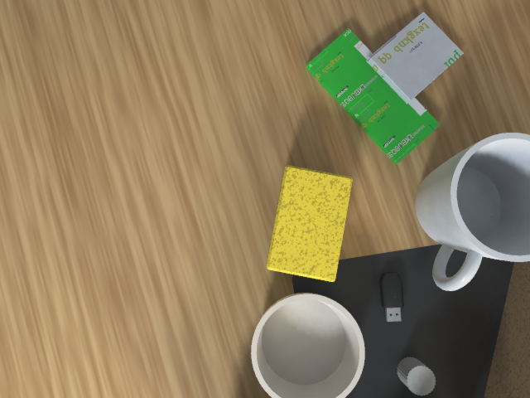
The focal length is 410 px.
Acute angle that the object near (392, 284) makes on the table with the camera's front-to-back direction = 3°
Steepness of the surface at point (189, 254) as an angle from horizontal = 0°
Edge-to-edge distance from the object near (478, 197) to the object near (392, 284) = 2.7 centimetres
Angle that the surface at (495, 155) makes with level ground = 85°
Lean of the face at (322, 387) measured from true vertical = 8°
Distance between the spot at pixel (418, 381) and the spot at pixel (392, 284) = 7.8 centimetres
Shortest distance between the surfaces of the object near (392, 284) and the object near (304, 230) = 4.5 centimetres
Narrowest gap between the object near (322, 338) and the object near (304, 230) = 1.2 centimetres
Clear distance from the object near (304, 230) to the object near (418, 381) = 9.6 centimetres
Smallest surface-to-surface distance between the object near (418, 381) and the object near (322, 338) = 4.2 centimetres
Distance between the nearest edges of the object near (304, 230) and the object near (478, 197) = 6.2 centimetres
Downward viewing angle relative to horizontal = 85°
